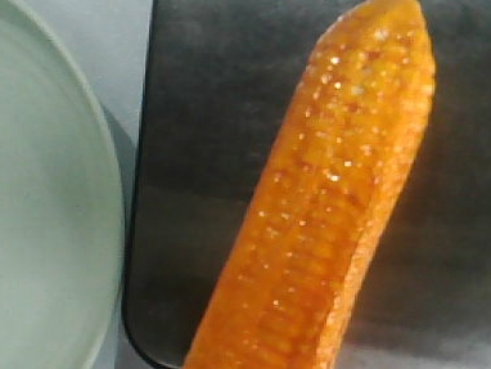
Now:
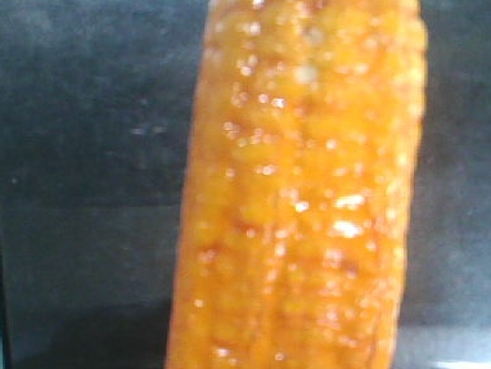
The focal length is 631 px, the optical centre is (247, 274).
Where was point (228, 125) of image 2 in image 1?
[307, 108]
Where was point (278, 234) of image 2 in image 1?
[319, 172]
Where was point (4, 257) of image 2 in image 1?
[142, 174]
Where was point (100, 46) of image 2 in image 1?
[230, 50]
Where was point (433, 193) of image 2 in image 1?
[424, 178]
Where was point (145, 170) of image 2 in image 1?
[243, 133]
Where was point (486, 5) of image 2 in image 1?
[477, 66]
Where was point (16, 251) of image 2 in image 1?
[150, 171]
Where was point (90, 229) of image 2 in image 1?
[201, 165]
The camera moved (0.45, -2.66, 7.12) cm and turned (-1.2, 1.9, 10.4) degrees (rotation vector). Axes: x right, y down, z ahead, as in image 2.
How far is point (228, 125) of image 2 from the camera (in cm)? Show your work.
In image 1: (307, 108)
Lens distortion: small
Corrected for the turn = (307, 108) rotated by (1.2, -1.9, -10.4) degrees = (254, 88)
Parallax in y = 88 - 125 = -37 px
Pixels from centre = 88 - 274 = -186 px
Depth = (focal length * move down - pixels from centre * move ahead) / parallax = (631 * (-2.66) - (-186) * 7.12) / (-37) = (-1678.46 - (-1324.32)) / (-37) = -354.14 / (-37) = 9.6 cm
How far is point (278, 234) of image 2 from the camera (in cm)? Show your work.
In image 1: (319, 172)
Lens distortion: small
Corrected for the turn = (319, 172) rotated by (1.2, -1.9, -10.4) degrees = (277, 149)
Parallax in y = 149 - 234 = -85 px
Pixels from centre = 149 - 274 = -125 px
Depth = (focal length * move down - pixels from centre * move ahead) / parallax = (631 * (-2.66) - (-125) * 7.12) / (-85) = (-1678.46 - (-890)) / (-85) = -788.46 / (-85) = 9.3 cm
